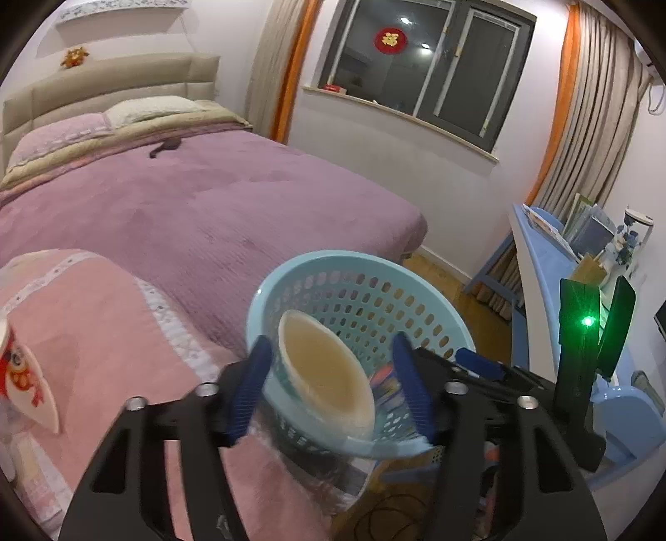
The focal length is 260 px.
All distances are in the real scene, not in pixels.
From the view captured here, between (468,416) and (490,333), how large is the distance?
1.673m

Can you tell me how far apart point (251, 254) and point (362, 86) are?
5.903 feet

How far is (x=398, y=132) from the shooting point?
1.548 meters

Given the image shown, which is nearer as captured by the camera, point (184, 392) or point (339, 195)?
point (184, 392)

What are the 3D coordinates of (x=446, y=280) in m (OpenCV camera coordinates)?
(0.793, 0.034, 1.695)

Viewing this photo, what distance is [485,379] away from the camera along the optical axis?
5.05 inches

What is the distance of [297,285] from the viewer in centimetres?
30.1

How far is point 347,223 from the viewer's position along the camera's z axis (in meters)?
0.771

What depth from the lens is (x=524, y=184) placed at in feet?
3.963

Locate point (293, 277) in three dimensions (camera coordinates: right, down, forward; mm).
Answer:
(-45, 2, 287)

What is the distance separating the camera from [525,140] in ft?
3.567

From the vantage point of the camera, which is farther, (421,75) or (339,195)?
(421,75)

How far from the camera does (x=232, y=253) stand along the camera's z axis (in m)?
0.531

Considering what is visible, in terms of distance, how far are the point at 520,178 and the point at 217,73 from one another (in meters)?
2.527

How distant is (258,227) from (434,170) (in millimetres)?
1381

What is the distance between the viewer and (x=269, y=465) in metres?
0.126

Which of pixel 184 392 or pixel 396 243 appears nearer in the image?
pixel 184 392

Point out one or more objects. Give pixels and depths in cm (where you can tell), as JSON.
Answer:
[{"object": "pink blanket", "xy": [104, 333]}, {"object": "paper cup", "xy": [329, 371]}, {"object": "blue desk", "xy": [541, 258], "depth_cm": 58.6}, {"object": "purple cover", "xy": [208, 200], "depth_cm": 67.7}, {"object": "light blue perforated basket", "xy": [416, 300], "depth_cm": 36.2}]
